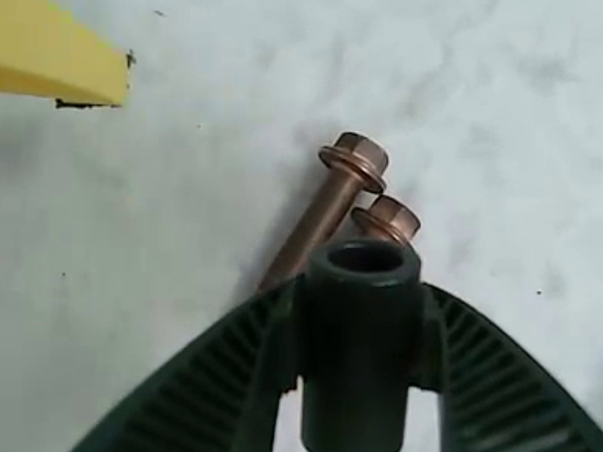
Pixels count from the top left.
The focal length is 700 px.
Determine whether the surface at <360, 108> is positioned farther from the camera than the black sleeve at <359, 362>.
yes
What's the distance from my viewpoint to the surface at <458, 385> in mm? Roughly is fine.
101
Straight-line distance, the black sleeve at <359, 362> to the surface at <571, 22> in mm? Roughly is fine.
146
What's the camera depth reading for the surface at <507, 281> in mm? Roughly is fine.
195
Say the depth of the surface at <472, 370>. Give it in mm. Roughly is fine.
104
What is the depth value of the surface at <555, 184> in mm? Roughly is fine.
202
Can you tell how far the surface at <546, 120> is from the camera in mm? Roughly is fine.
206
